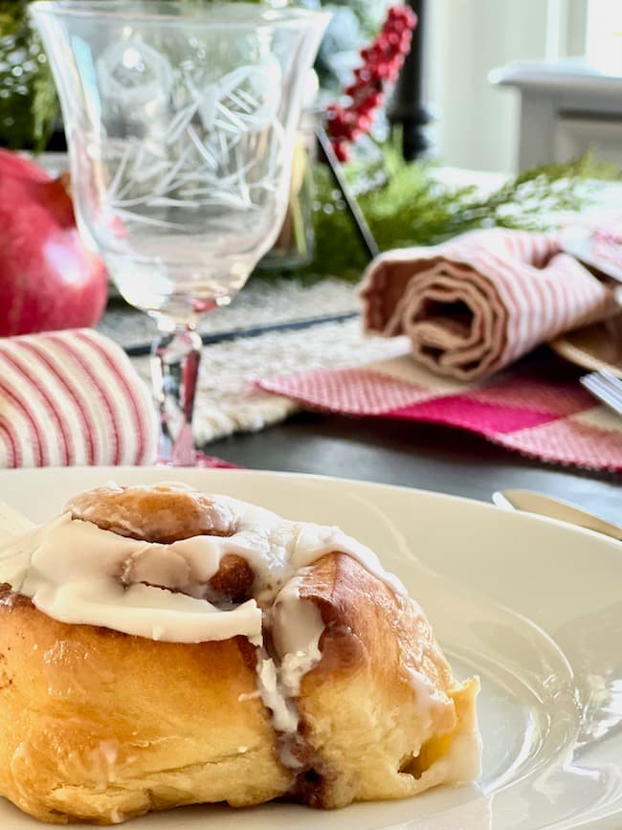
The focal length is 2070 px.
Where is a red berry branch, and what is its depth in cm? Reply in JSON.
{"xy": [370, 80], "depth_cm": 115.0}
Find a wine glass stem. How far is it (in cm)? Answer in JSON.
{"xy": [176, 392], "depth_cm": 81.3}
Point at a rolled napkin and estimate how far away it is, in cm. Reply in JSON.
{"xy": [481, 299], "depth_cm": 94.7}
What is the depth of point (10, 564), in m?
0.594
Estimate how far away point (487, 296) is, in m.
0.948
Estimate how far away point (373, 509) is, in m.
0.702
